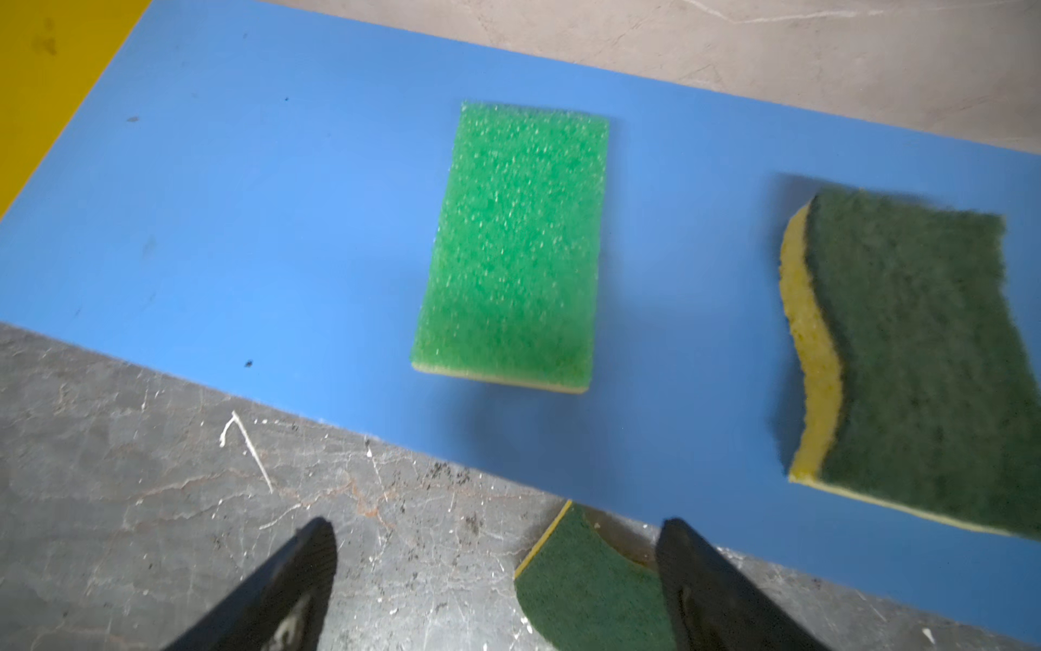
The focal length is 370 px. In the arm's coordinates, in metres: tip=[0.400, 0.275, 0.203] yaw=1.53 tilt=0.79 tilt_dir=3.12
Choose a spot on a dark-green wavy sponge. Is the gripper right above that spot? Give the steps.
Dark-green wavy sponge: at (912, 361)
Where the gripper would land: (499, 481)
Offset right in the image ≈ 0.147 m
Offset up in the image ≈ 0.047 m
Image right, in the arm's axes = (cos(yaw), sin(yaw)) = (cos(1.53), sin(1.53)) = (0.041, 0.999)
Image up, in the arm's axes = (-sin(yaw), cos(yaw)) = (-0.999, 0.041)
Move = offset right * image right + offset up * image up = 0.147 * (0.041, 0.999) + 0.047 * (-0.999, 0.041) = (-0.041, 0.149) m
Target = tip + move = (0.400, 0.275) + (-0.041, 0.149) = (0.359, 0.424) m
Distance to move = sqrt((-0.041)^2 + 0.149^2) = 0.155 m
Lined up (within 0.02 m)? 0.155 >= 0.02, so no
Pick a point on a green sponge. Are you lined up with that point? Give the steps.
Green sponge: at (515, 248)
Where the gripper would land: (499, 481)
Offset right in the image ≈ 0.009 m
Offset up in the image ≈ 0.091 m
Image right, in the arm's axes = (cos(yaw), sin(yaw)) = (cos(1.53), sin(1.53)) = (0.041, 0.999)
Image up, in the arm's axes = (-sin(yaw), cos(yaw)) = (-0.999, 0.041)
Move = offset right * image right + offset up * image up = 0.009 * (0.041, 0.999) + 0.091 * (-0.999, 0.041) = (-0.091, 0.013) m
Target = tip + move = (0.400, 0.275) + (-0.091, 0.013) = (0.309, 0.288) m
Distance to move = sqrt((-0.091)^2 + 0.013^2) = 0.092 m
Lined up (within 0.02 m)? 0.092 >= 0.02, so no
